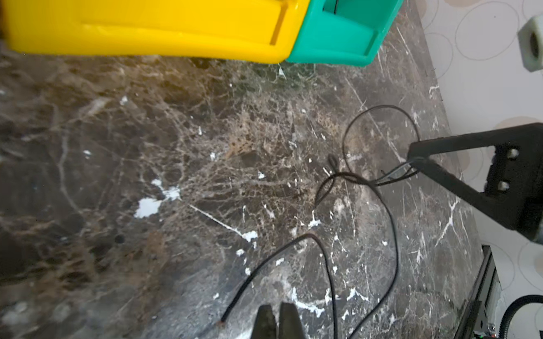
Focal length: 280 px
Q: From the camera, how far is the spot at (538, 20), in cm? Just the number.
A: 17.4
Q: From the camera, how far is the spot at (520, 141), in cm? Just the number.
A: 17.5
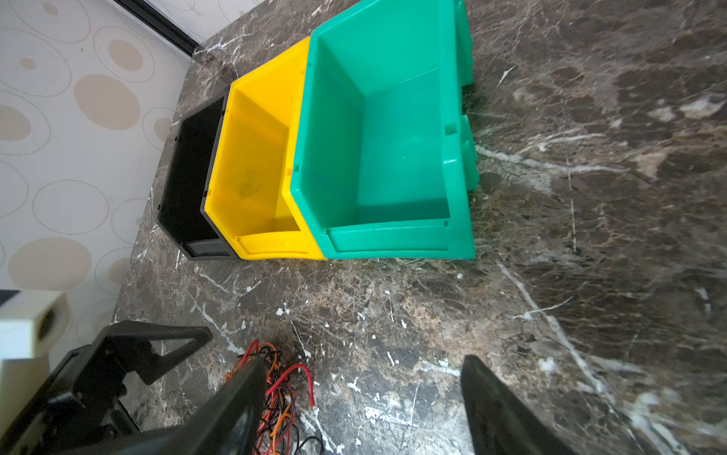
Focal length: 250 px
Q: From the camera, how far is the spot at (604, 191), in cm? Just the number.
A: 15.6
Q: From the camera, how far is the spot at (588, 388), in cm? Just the number.
A: 14.1
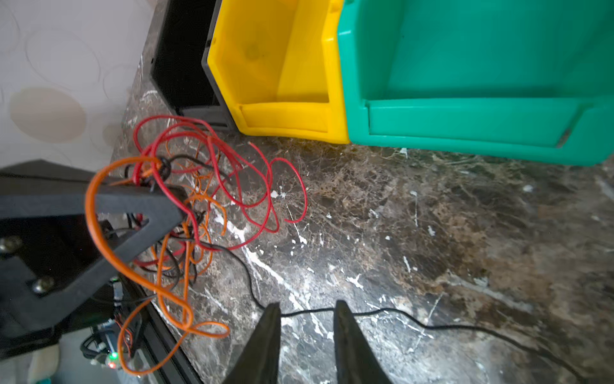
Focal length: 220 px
Q: From the camera, how far is the spot at (69, 51), in cm? Just the number.
A: 44.7
Q: From the camera, how far is the spot at (415, 62), in cm? Just the number.
A: 16.6
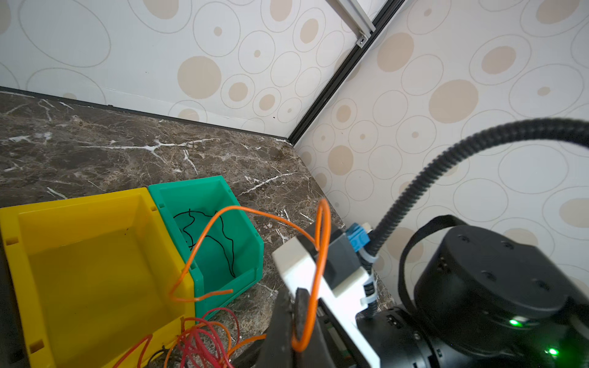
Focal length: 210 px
Q: From the camera, how far is the spot at (355, 261), in cm? Just the number.
A: 12.9
Q: From the camera, how far is the spot at (296, 24), in cm? Just the number.
A: 53.2
